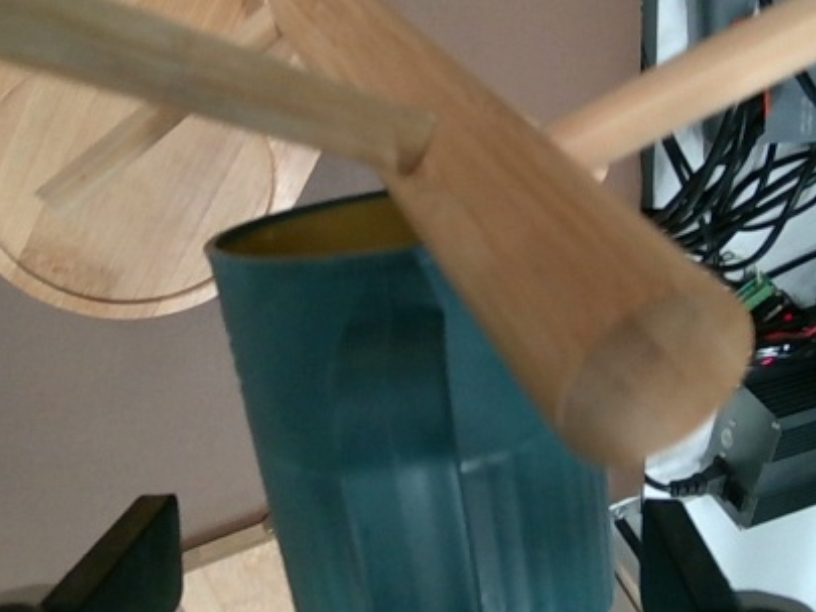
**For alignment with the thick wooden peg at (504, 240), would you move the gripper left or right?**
right

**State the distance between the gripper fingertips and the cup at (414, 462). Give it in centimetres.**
6.0

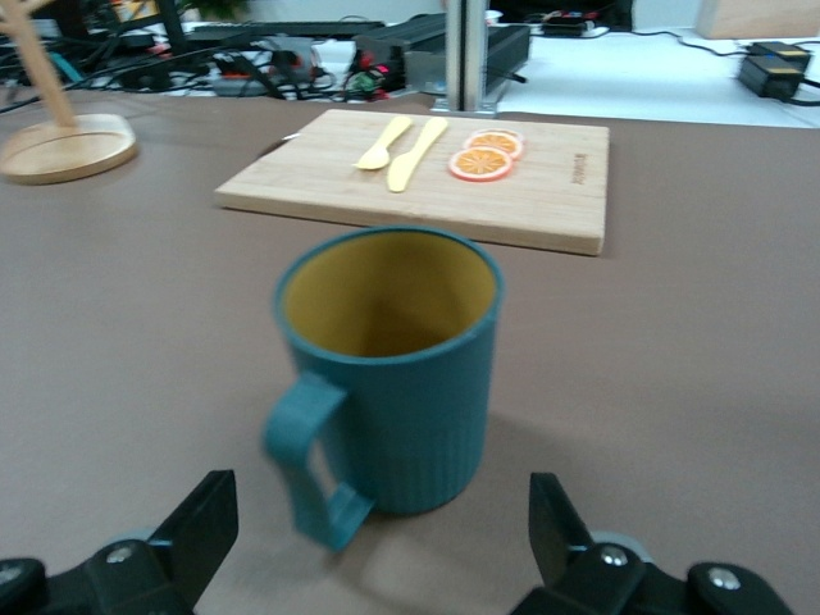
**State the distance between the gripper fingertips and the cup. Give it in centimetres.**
4.6

